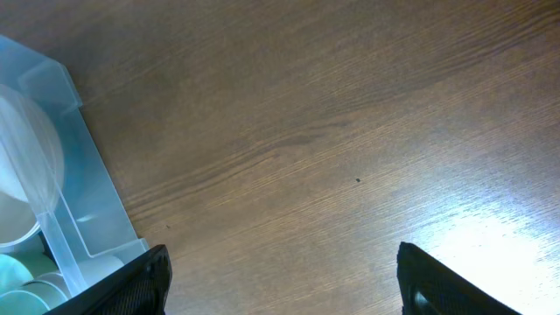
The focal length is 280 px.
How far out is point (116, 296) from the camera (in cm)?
6.6

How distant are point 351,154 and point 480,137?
0.152 m

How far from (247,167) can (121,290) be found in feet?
0.989

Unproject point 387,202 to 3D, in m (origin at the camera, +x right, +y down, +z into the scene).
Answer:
(0.135, 0.057, 0.349)

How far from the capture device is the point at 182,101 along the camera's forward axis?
37.7cm

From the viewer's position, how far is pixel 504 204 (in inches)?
13.11

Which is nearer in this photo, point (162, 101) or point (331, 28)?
point (331, 28)

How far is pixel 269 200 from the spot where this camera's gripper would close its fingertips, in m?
0.273

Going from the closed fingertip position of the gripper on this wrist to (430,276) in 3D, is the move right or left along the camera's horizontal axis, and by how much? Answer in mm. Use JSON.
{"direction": "right", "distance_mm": 40}

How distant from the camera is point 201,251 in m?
0.379

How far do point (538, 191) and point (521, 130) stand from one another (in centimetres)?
7.3

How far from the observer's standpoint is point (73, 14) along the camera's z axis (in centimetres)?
39.4

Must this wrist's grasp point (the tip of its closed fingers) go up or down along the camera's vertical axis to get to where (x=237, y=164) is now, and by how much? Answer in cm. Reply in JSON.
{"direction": "up", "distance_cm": 2.5}

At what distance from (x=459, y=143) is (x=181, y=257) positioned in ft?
1.256

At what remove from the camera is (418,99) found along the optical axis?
0.342m

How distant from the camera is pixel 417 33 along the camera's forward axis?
0.340 m

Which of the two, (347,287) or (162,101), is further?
(162,101)

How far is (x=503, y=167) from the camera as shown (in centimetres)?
33.2

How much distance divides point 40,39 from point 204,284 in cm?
41.5

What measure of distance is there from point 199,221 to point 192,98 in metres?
0.164

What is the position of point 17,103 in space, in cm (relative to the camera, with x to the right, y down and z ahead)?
(-27.2, -5.5, 29.4)

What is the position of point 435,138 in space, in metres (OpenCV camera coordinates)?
(0.190, -0.022, 0.341)

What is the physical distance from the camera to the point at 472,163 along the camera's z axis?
336 mm

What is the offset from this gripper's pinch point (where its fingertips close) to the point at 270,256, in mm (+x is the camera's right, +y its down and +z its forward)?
(-8, 95, 273)
